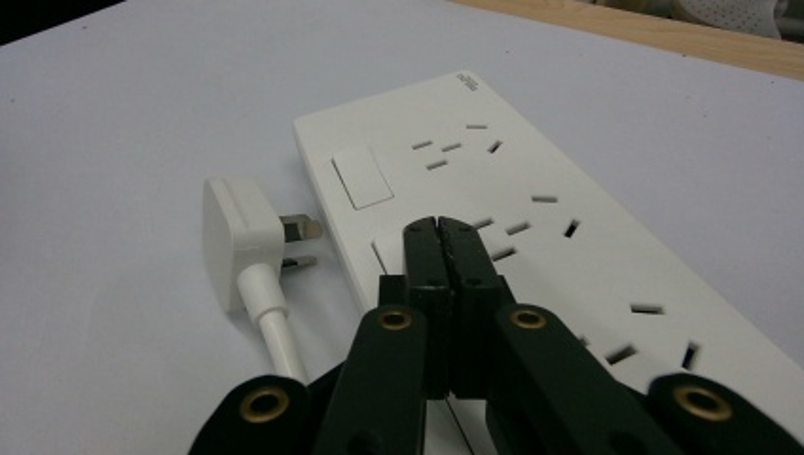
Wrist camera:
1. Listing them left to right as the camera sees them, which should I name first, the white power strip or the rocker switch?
the rocker switch
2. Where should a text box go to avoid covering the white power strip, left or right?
left
